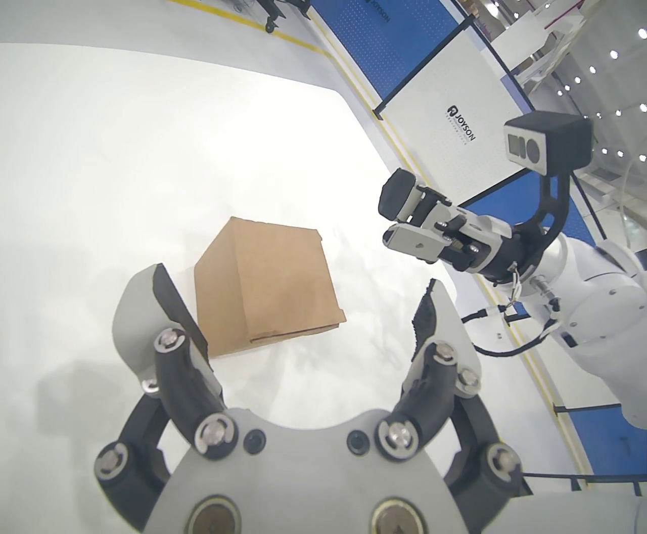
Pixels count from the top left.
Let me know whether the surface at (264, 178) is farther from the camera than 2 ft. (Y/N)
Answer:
N
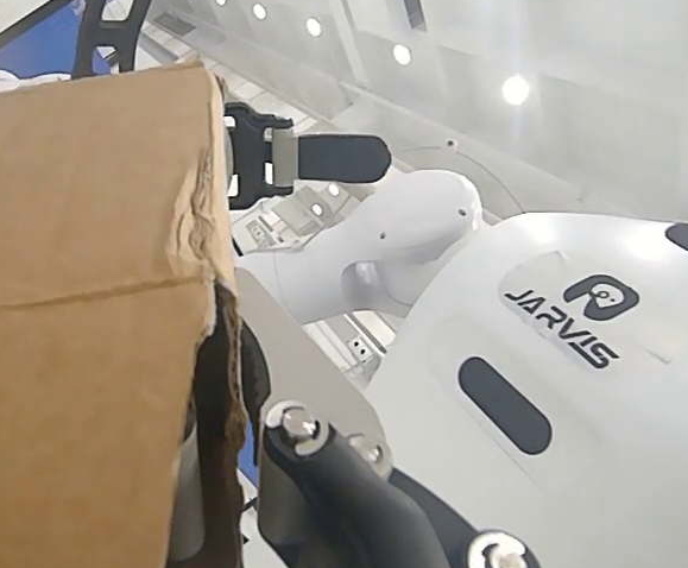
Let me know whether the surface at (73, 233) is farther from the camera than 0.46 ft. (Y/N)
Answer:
N
